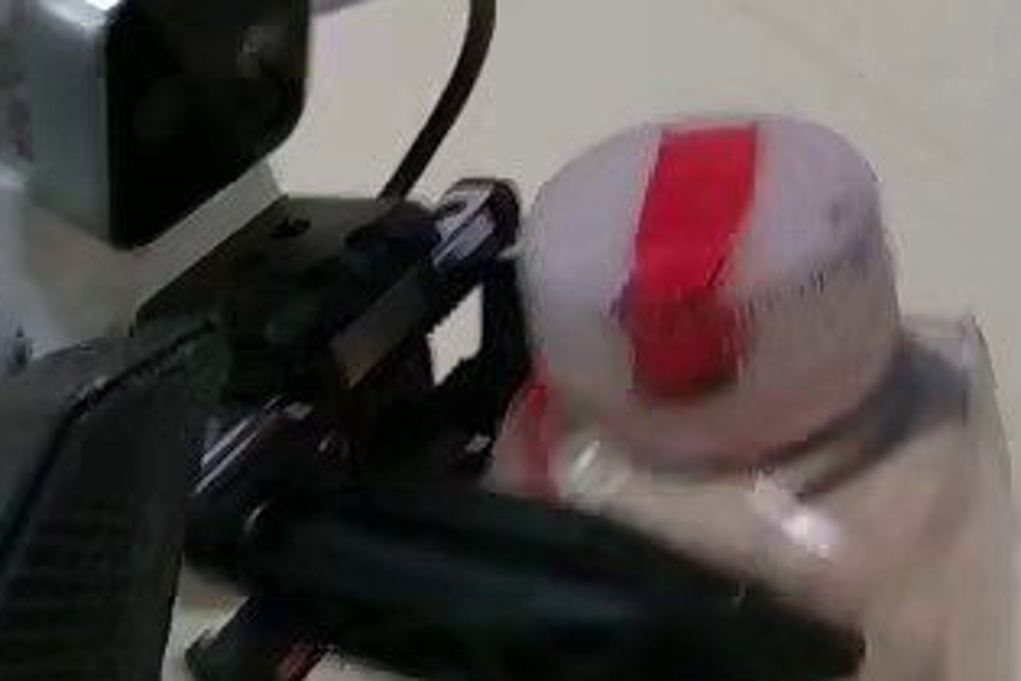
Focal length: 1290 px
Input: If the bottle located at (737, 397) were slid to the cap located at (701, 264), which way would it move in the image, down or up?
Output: Up
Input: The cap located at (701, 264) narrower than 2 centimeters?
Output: No
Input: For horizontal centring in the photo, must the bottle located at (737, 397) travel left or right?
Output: Left
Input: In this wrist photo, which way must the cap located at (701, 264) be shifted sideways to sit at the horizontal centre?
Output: Left
